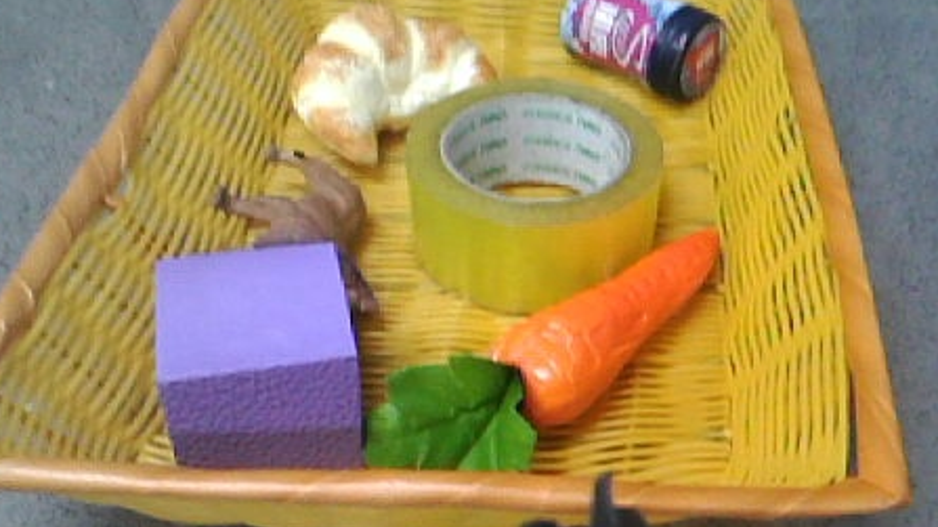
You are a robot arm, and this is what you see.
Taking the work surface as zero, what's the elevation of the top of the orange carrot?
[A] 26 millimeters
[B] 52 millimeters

[B]

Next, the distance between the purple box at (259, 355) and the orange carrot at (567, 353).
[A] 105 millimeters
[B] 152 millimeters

[A]

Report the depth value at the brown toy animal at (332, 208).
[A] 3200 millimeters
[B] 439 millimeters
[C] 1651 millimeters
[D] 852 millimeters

[B]

